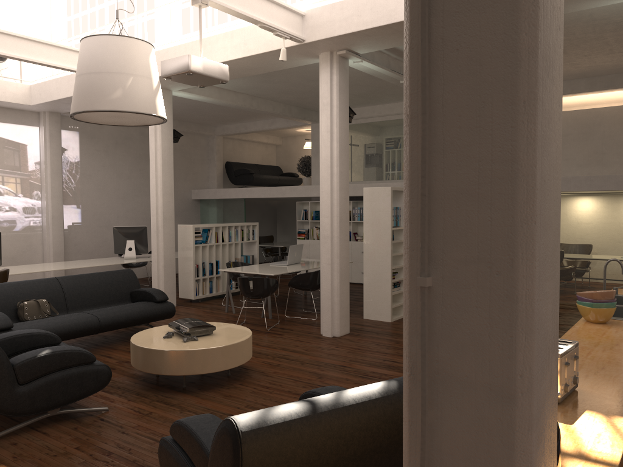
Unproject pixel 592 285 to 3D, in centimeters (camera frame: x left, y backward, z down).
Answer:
(-647, -1243, 120)

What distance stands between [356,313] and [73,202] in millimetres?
9432

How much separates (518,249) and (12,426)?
19.6 ft

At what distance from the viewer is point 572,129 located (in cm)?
1348

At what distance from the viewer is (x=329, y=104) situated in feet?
30.8

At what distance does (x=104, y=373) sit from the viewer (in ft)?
19.6

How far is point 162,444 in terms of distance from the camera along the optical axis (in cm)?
401

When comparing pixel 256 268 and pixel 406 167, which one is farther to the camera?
pixel 256 268

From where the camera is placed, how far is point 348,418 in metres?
3.29

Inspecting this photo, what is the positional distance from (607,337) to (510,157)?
12.6 feet

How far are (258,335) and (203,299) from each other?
4.31m

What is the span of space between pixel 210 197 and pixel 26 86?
6.89 m

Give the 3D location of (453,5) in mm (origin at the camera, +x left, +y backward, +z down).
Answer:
(-422, -1605, -679)

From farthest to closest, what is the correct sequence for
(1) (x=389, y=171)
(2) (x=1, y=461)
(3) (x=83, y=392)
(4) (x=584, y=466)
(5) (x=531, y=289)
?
(1) (x=389, y=171), (3) (x=83, y=392), (2) (x=1, y=461), (4) (x=584, y=466), (5) (x=531, y=289)

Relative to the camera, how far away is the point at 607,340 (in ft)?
14.9

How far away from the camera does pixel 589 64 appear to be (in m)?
11.5

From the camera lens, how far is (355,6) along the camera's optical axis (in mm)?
8210

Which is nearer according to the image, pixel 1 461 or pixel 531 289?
pixel 531 289

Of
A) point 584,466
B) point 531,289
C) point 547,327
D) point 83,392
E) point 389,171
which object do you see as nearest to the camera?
point 531,289

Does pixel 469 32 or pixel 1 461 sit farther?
pixel 1 461

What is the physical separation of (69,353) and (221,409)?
177 centimetres

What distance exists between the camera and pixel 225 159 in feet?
68.8

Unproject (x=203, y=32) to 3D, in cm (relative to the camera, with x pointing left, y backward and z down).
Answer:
(234, -1169, -436)
